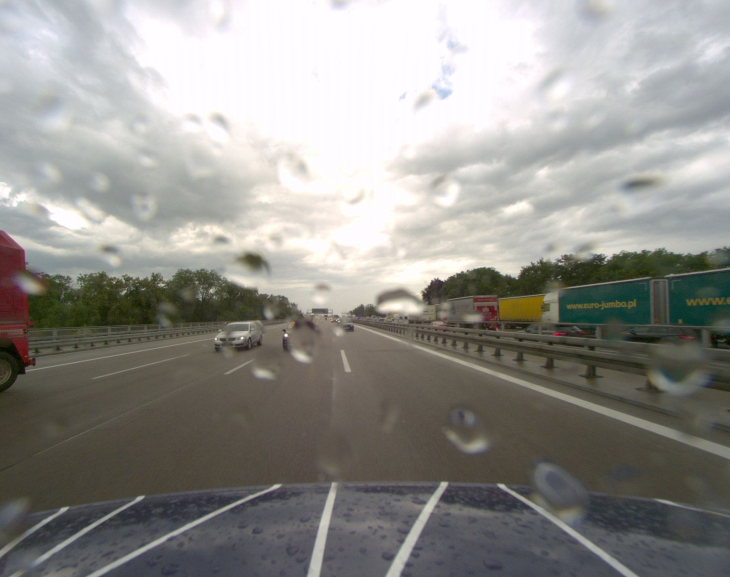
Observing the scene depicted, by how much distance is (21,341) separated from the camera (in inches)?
286

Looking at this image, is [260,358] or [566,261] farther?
[566,261]

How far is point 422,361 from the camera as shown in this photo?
11539 mm

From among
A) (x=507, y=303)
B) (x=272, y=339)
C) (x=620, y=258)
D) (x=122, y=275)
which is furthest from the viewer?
(x=620, y=258)

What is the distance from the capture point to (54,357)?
15.1m

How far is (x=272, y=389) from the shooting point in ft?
24.0

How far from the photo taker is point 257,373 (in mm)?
9571

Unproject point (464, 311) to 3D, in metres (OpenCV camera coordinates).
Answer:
(11.01, 2.76, 37.85)

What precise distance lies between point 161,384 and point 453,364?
28.8 ft

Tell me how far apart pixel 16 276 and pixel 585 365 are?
13.4 meters

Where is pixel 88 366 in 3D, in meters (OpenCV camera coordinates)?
(-11.10, 3.09, 11.69)

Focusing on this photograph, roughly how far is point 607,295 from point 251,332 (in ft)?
78.3

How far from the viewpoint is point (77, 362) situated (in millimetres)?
13105

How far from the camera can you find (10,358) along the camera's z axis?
6877 millimetres

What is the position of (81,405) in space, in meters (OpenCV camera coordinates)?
(-5.83, 2.39, 5.92)

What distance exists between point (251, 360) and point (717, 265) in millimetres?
74683

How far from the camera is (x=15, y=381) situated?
703 centimetres

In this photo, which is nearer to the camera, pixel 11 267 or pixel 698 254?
pixel 11 267

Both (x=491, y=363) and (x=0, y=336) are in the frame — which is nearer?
(x=0, y=336)

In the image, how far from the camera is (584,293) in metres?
26.1

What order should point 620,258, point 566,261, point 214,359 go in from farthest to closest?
point 566,261 > point 620,258 > point 214,359

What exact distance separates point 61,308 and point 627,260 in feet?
276

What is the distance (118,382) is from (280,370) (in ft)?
15.0
